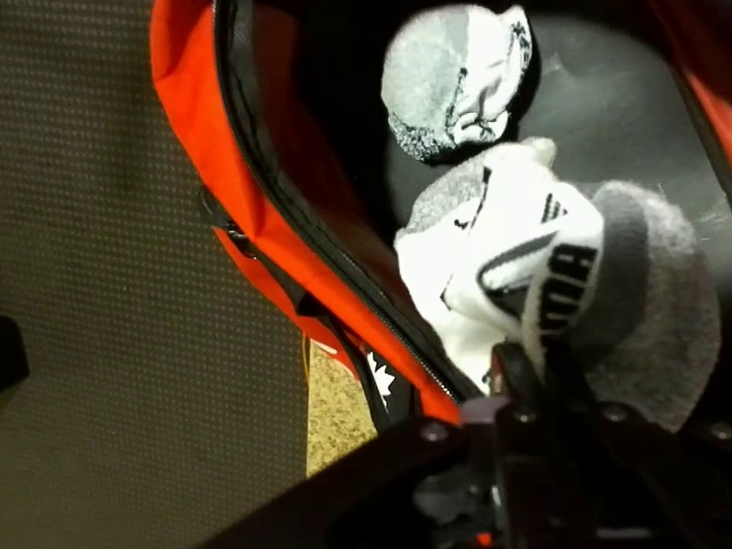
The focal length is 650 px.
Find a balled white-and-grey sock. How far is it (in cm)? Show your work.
Location: (457, 80)
Edges: (381, 80), (519, 88)
Span in pixels = √((519 − 381)² + (88 − 80)²) = 138 px
Actual span ≈ 8.5 cm
Distance from the camera = focal length × actual span / span in pixels = 650 × 8.5 / 138 = 40.0 cm
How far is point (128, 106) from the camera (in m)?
1.554
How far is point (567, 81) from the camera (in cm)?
41.5
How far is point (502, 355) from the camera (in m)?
0.158
